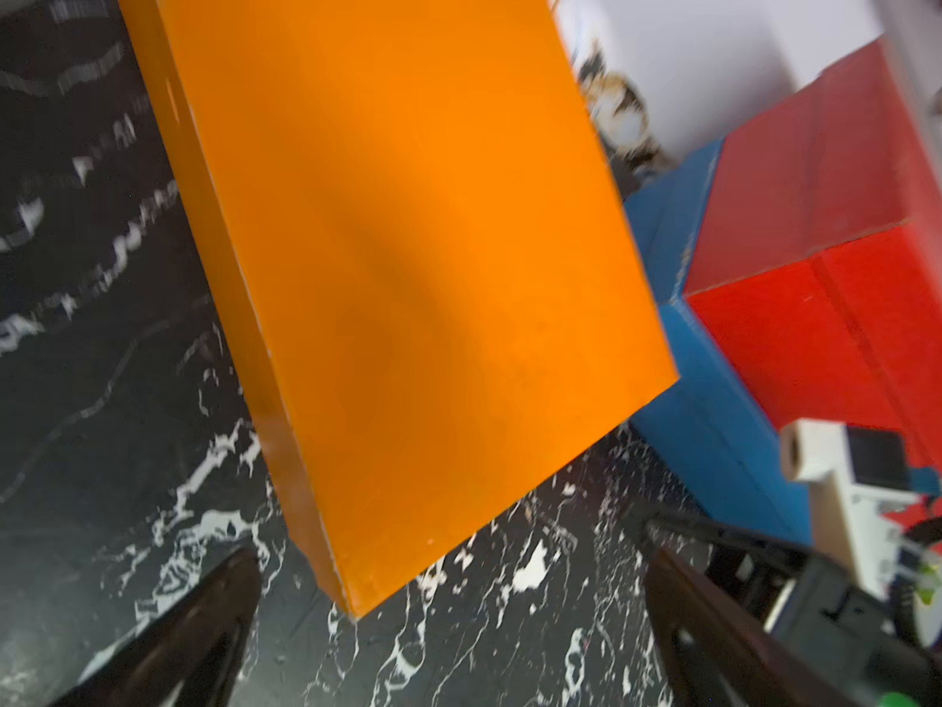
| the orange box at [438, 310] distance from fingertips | 4.2in |
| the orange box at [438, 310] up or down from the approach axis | up |
